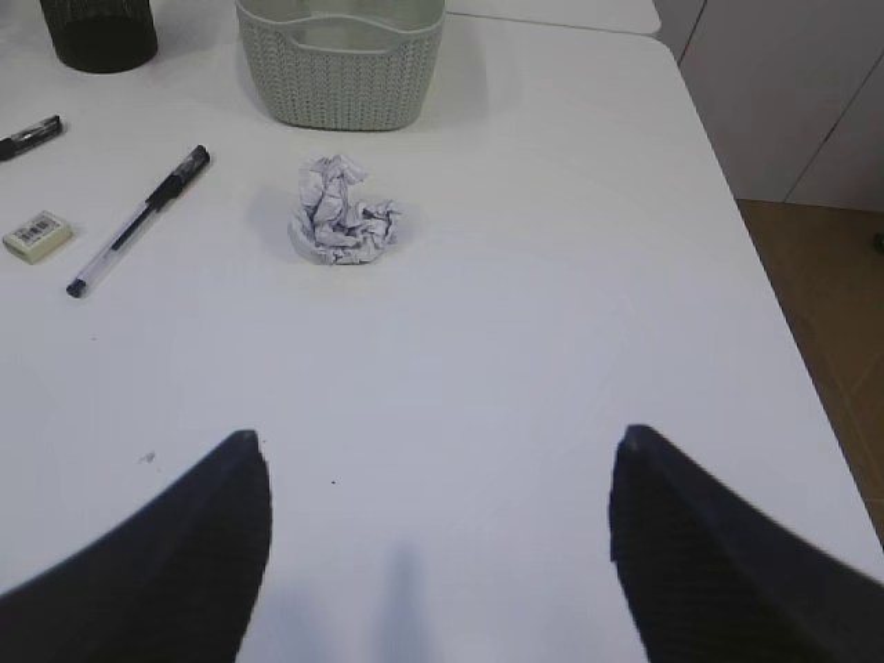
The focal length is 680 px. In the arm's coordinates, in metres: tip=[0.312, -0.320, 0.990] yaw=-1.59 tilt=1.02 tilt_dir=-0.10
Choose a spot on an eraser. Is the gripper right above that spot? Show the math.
Eraser: pixel (44, 234)
Where the gripper would land: (368, 637)
Offset right in the image ≈ -0.206 m
Offset up in the image ≈ 0.231 m
Image right, in the arm's axes = (cos(yaw), sin(yaw)) = (cos(-1.59), sin(-1.59)) = (-0.019, -1.000)
Image up, in the arm's axes = (-sin(yaw), cos(yaw)) = (1.000, -0.019)
Move = offset right * image right + offset up * image up = -0.206 * (-0.019, -1.000) + 0.231 * (1.000, -0.019) = (0.235, 0.202) m
Goal = tip + move = (0.312, -0.320) + (0.235, 0.202) = (0.547, -0.118) m
Length of the move = sqrt(0.235^2 + 0.202^2) = 0.310 m
Lined up (within 0.02 m)? 0.310 >= 0.02, so no
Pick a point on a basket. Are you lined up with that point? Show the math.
Basket: pixel (346, 65)
Where the gripper would land: (368, 637)
Offset right in the image ≈ -0.031 m
Offset up in the image ≈ 0.363 m
Image right, in the arm's axes = (cos(yaw), sin(yaw)) = (cos(-1.59), sin(-1.59)) = (-0.019, -1.000)
Image up, in the arm's axes = (-sin(yaw), cos(yaw)) = (1.000, -0.019)
Move = offset right * image right + offset up * image up = -0.031 * (-0.019, -1.000) + 0.363 * (1.000, -0.019) = (0.364, 0.024) m
Goal = tip + move = (0.312, -0.320) + (0.364, 0.024) = (0.676, -0.296) m
Length of the move = sqrt(0.364^2 + 0.024^2) = 0.365 m
Lined up (within 0.02 m)? 0.365 >= 0.02, so no
